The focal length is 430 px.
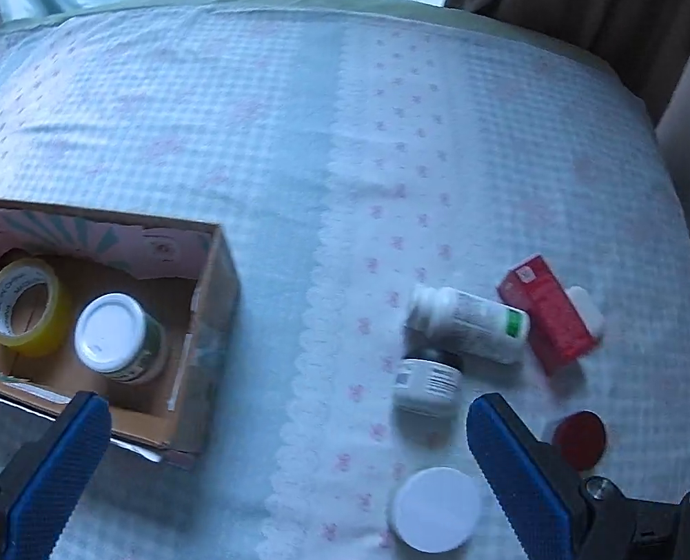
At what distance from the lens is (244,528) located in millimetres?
292

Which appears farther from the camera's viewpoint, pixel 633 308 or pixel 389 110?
pixel 389 110

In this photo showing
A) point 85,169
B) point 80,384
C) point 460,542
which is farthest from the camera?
point 85,169

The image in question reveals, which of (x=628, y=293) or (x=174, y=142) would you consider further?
(x=174, y=142)

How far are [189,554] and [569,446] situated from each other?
325mm

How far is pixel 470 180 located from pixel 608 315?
0.694 feet

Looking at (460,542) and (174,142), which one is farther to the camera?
(174,142)

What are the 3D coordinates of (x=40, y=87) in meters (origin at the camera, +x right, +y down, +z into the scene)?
(-0.483, -0.319, 0.503)

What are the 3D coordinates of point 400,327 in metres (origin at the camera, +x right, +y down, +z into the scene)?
(0.050, 0.042, 0.377)

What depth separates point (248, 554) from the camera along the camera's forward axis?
0.283 metres

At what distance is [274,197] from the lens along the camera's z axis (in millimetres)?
425

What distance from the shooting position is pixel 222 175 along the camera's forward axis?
432mm

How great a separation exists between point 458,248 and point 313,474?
0.251m

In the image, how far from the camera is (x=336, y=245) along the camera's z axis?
1.334 feet

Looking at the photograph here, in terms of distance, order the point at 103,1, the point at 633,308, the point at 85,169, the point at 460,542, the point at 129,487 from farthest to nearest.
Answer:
the point at 103,1
the point at 85,169
the point at 633,308
the point at 129,487
the point at 460,542

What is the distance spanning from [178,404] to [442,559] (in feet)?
0.806

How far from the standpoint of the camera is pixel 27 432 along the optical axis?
11.85 inches

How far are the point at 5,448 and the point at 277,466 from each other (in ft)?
0.898

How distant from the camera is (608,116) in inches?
20.56

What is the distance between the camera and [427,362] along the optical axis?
1.036ft

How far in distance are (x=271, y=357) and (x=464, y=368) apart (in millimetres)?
171

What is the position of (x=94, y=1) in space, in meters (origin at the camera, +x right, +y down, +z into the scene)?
(-0.656, -0.777, 0.821)

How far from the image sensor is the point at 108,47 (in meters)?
0.541
